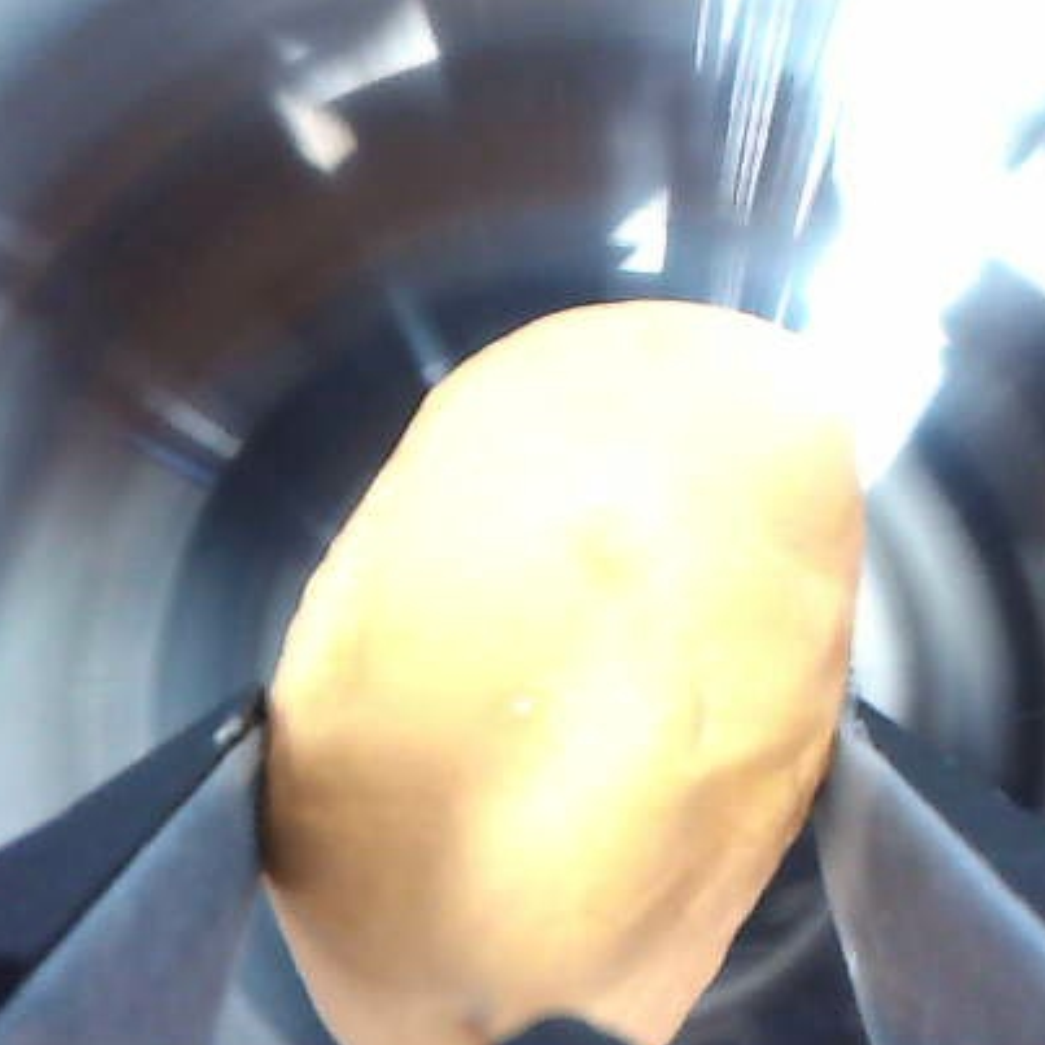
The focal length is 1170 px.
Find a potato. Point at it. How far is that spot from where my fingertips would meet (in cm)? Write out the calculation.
Where the fingertips would meet: at (543, 717), depth ≈ 13.4 cm
Potato: at (566, 704), depth ≈ 10.1 cm
Forward = object depth − fingertip depth = 10.1 − 13.4 = -3.3 cm
Right of the fingertips ≈ 0.2 cm
Down from the fingertips ≈ -0.7 cm
Distance = √(forward² + right² + down²) = √((-3.3)² + 0.2² + (-0.7)²) = 3.4 cm
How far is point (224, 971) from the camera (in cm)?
10.9
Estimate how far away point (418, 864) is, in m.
0.103
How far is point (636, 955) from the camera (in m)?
0.102
